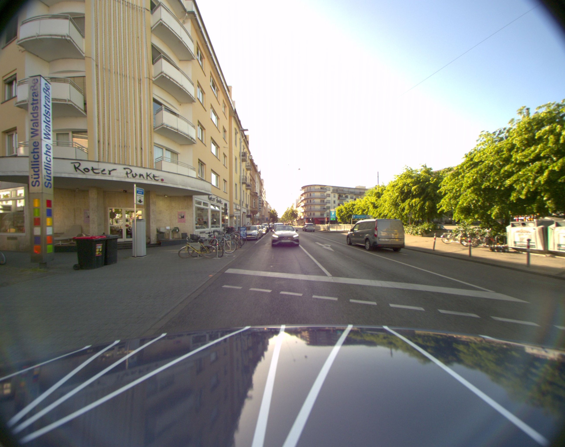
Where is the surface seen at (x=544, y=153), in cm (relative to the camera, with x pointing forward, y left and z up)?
(871, -1147, 315)

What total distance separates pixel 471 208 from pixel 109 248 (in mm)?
19108

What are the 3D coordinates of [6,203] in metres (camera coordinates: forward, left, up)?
(11.87, 16.57, 1.34)

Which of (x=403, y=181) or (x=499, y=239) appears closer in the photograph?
(x=499, y=239)

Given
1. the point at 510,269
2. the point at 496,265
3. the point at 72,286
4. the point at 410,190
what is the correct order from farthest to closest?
the point at 410,190 → the point at 496,265 → the point at 510,269 → the point at 72,286

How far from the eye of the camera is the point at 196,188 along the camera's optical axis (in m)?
12.9

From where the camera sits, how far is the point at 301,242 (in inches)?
609

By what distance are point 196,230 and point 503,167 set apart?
64.8 ft

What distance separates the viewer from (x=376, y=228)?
33.5ft

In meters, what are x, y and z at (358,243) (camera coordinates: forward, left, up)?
(12.16, -4.61, -1.06)

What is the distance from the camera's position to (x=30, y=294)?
462 cm

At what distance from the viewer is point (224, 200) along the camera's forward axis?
23.6 m

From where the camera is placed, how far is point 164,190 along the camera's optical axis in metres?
13.2

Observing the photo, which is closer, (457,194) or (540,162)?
(540,162)

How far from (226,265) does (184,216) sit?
9.19 meters

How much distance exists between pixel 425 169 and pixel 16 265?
2987 centimetres

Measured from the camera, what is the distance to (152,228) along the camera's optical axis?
493 inches

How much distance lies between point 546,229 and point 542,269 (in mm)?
2416

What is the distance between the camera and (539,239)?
8372mm

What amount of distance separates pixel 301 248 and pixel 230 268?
5.59 m

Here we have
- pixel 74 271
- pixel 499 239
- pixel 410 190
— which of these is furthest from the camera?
pixel 410 190

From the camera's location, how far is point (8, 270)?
695 centimetres

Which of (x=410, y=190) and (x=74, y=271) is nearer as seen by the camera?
(x=74, y=271)
